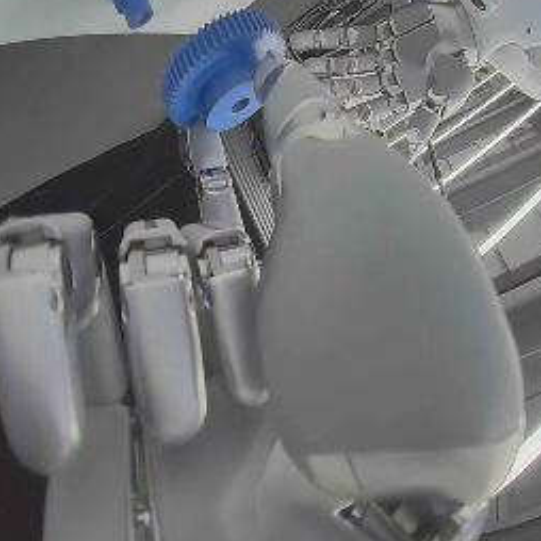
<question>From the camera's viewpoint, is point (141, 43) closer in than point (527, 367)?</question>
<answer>Yes.</answer>
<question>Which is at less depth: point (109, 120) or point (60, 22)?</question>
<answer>point (60, 22)</answer>
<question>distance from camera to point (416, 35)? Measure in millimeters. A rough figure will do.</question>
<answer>221</answer>
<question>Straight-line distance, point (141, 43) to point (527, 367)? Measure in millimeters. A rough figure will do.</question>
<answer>3299</answer>
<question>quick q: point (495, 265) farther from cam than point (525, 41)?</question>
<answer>Yes.</answer>
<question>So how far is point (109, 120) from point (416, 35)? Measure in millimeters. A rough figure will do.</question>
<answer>386</answer>
